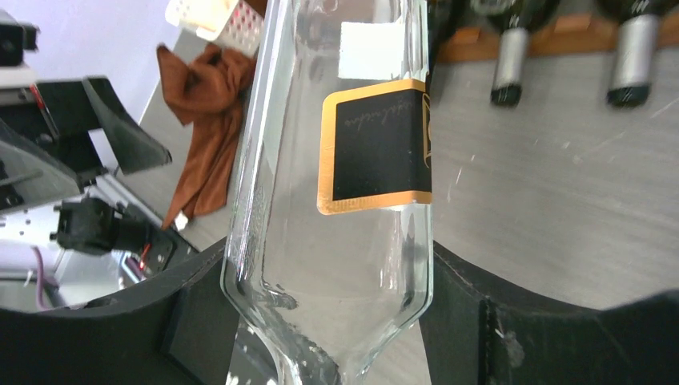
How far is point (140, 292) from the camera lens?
0.083 meters

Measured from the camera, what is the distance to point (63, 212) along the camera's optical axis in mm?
539

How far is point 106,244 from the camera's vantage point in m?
0.571

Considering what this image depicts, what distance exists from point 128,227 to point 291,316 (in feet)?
2.057

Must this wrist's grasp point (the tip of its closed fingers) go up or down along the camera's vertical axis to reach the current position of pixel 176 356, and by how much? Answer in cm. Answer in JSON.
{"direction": "down", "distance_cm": 1.9}

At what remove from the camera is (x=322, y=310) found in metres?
0.101

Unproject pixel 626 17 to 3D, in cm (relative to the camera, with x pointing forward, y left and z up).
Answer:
(29.2, -24.8, 15.2)

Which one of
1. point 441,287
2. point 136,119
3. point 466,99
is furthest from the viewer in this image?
point 136,119

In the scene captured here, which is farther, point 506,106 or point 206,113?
point 206,113

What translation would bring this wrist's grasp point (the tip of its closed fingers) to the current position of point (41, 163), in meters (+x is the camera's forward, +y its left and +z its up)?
(0.099, 0.210, 0.042)

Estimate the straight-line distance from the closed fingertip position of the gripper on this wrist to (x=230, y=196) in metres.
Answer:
0.457

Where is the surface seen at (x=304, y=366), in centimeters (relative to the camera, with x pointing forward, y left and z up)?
(10.8, 1.0, -5.3)

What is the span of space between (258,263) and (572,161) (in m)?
0.342

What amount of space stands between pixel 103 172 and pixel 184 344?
0.335 metres

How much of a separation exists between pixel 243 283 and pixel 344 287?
0.029 m

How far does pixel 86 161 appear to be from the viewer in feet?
1.119

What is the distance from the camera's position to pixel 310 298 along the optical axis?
0.100 m

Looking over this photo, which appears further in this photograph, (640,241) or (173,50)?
(173,50)

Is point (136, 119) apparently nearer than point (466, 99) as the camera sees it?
No

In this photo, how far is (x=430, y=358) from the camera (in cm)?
11.9

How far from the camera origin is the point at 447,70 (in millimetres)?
418

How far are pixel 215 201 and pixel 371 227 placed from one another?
1.719 feet

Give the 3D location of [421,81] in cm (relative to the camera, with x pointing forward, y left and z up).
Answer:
(11.2, -2.8, 3.7)

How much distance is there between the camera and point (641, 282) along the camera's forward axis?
28.4cm

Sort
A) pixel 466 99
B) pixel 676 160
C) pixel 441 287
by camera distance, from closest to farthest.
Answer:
pixel 441 287, pixel 676 160, pixel 466 99

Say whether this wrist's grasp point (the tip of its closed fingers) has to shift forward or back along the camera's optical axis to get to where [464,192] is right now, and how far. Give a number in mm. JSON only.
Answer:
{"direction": "forward", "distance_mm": 227}

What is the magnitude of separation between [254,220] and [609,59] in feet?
1.290
